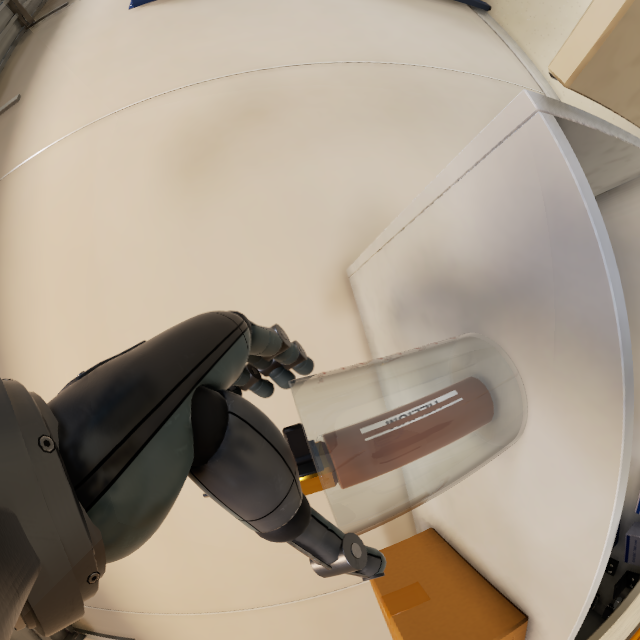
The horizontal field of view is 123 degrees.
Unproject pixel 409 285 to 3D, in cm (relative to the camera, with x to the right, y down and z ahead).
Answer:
(9.3, -3.6, 30.0)

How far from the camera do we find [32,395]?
0.047 m

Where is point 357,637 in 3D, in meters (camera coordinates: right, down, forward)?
(0.096, 0.815, 0.449)

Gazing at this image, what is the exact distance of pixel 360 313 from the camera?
1.636 ft

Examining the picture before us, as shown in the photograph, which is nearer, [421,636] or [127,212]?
[421,636]

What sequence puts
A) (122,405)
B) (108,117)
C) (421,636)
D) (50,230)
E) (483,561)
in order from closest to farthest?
1. (122,405)
2. (421,636)
3. (483,561)
4. (50,230)
5. (108,117)

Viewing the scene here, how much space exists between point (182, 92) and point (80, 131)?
0.274 metres

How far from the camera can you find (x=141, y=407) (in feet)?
0.199

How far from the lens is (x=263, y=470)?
3.30 inches

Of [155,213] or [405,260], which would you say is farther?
[155,213]

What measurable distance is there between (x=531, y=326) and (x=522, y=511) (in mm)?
165

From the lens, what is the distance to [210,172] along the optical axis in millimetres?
489

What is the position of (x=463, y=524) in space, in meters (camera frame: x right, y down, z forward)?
(0.181, 0.258, 0.284)

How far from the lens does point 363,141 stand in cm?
53.7

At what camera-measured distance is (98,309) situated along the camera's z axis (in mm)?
442

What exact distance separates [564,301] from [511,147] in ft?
0.290

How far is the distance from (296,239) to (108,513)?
1.621 feet

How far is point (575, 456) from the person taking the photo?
12.2 centimetres

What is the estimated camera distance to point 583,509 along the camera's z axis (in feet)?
0.361

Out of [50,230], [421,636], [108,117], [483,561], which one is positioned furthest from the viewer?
[108,117]

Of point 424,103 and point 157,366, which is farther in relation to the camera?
point 424,103

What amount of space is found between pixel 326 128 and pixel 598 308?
0.592 meters

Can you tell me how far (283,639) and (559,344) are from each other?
2.805ft
